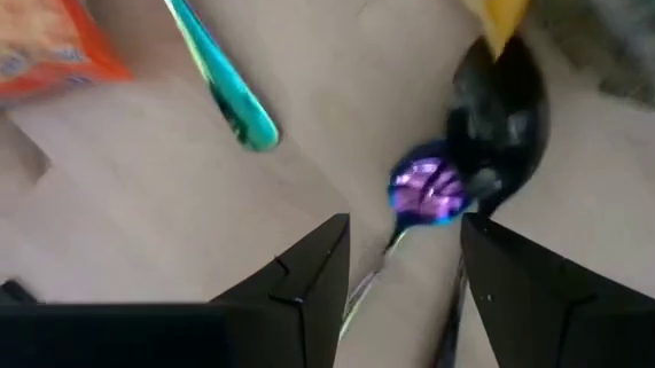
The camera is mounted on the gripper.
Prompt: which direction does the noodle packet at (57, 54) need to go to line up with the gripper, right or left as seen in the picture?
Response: right

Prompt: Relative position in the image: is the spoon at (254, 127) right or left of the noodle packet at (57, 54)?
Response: right

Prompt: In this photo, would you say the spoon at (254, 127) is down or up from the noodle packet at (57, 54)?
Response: down

